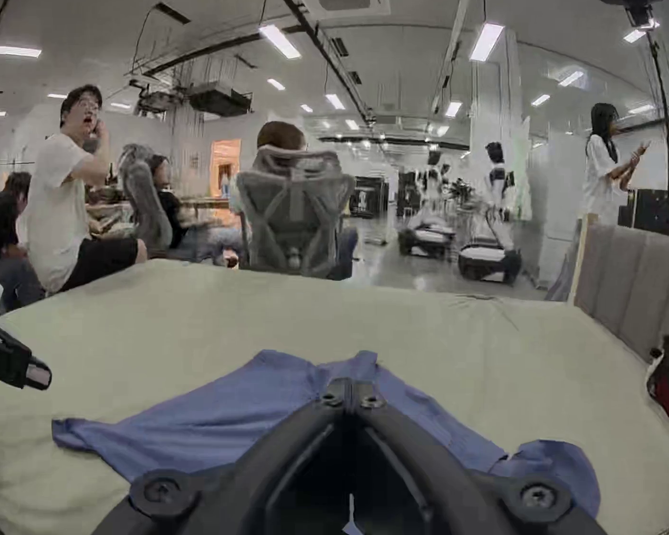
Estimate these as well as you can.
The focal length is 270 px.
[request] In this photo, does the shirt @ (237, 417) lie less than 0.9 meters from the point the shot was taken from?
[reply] Yep
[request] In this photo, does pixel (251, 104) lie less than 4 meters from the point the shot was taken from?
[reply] Nope
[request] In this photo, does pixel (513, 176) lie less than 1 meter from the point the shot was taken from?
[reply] Nope
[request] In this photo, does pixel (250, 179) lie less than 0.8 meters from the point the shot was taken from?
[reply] Nope
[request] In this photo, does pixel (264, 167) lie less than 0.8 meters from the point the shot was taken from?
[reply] Nope
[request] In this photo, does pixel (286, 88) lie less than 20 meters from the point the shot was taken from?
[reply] Yep
